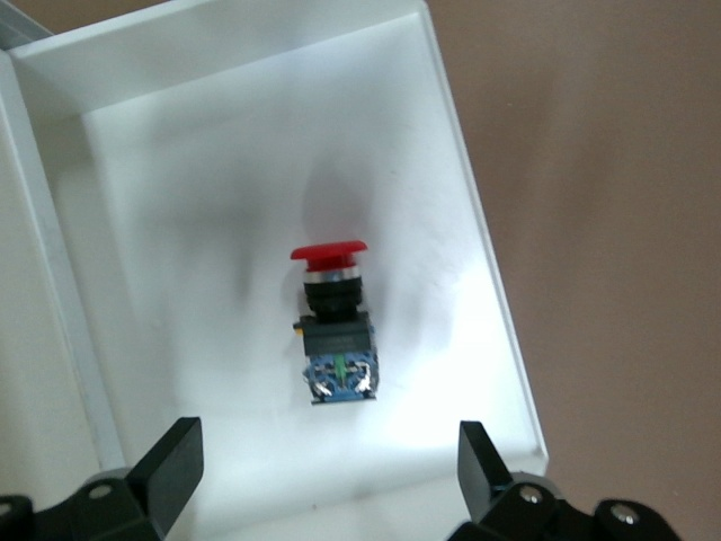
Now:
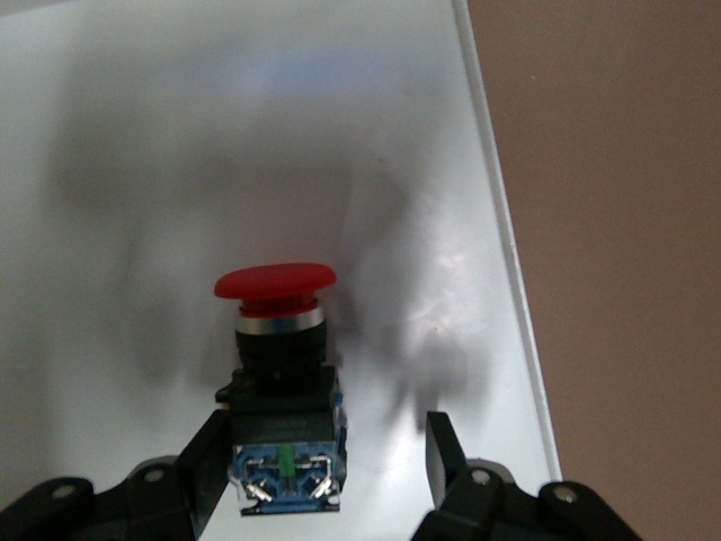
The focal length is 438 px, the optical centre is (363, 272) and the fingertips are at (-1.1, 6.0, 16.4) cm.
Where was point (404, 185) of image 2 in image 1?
[409, 187]
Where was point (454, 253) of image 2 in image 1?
[446, 232]
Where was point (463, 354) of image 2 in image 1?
[455, 301]
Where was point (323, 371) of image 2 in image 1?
[361, 313]
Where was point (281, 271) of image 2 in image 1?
[331, 244]
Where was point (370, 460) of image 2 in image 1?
[394, 377]
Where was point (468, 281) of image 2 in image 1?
[456, 250]
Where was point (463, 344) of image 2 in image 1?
[454, 293]
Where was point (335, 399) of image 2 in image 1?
[370, 329]
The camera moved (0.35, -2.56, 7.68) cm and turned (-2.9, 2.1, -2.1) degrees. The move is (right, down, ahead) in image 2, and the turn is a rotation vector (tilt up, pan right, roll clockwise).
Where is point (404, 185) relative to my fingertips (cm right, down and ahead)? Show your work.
In image 1: (409, 187)
Lens distortion: small
Without the rotation = (409, 187) rotated by (2.9, -2.1, 2.1) degrees = (397, 166)
Shift in y = 166 - 185 = -19 px
Pixels from centre = 166 - 272 = -106 px
Depth = (focal length × move down - pixels from centre × move ahead) / shift = (438 × (-2.56) - (-106) × 7.68) / (-19) = (-1121.28 - (-814.08)) / (-19) = -307.2 / (-19) = 16.2 cm
Right of the camera = (x - centre x) × depth / focal length = (404 - 363) × 16.2 / 438 = 1.5 cm
Down from the camera = (y - centre y) × depth / focal length = (185 - 272) × 16.2 / 438 = -3.2 cm
Offset = (right, down, depth) - fingertips = (1.5, -3.2, 16.2) - (-1.1, 6.0, 16.4) = (2.6, -9.2, -0.2) cm
Is that point where the fingertips would close? no
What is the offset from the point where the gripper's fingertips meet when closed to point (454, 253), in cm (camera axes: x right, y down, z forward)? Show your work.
In image 1: (446, 232)
Lens distortion: small
Without the rotation = (446, 232) rotated by (2.9, -2.1, 2.1) degrees = (432, 213)
Shift in y = 213 - 253 = -40 px
Pixels from centre = 213 - 272 = -59 px
Depth = (focal length × move down - pixels from centre × move ahead) / shift = (438 × (-2.56) - (-59) × 7.68) / (-40) = (-1121.28 - (-453.12)) / (-40) = -668.16 / (-40) = 16.7 cm
Right of the camera = (x - centre x) × depth / focal length = (454 - 363) × 16.7 / 438 = 3.5 cm
Down from the camera = (y - centre y) × depth / focal length = (253 - 272) × 16.7 / 438 = -0.7 cm
Offset = (right, down, depth) - fingertips = (3.5, -0.7, 16.7) - (-1.1, 6.0, 16.4) = (4.6, -6.7, 0.3) cm
Is that point where the fingertips would close? no
